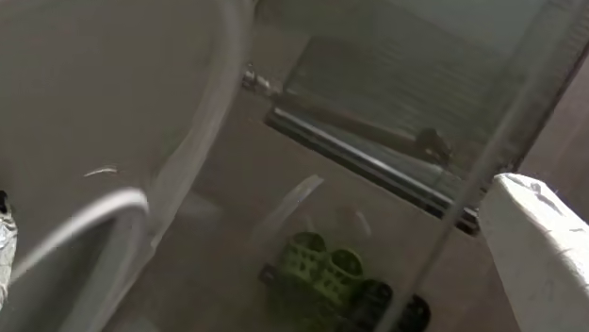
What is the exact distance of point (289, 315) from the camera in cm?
154.5

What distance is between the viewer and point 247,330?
152.6 centimetres

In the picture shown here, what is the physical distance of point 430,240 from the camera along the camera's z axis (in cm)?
152.7

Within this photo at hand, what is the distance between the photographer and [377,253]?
1535 millimetres

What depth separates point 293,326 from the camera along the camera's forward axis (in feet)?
5.072

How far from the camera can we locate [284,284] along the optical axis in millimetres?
1543

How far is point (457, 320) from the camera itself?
1539mm
